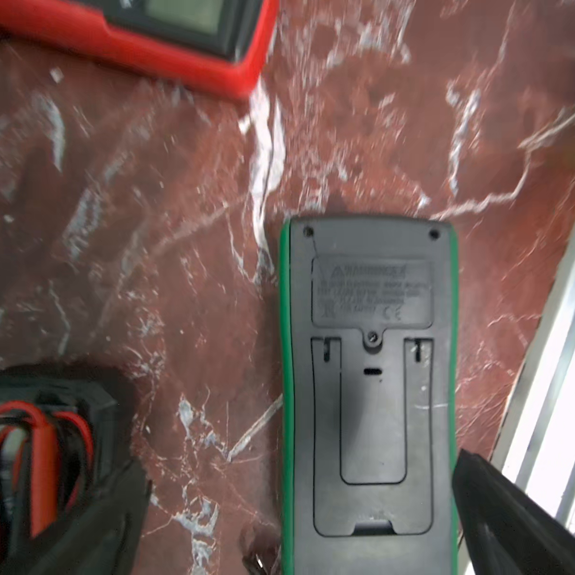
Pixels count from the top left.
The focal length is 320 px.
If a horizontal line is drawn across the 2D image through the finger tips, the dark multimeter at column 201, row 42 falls above it.
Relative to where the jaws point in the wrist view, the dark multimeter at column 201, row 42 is 0.11 m up.
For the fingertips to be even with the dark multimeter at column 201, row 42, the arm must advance 0.12 m.
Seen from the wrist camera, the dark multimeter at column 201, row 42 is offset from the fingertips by 0.05 m to the left.
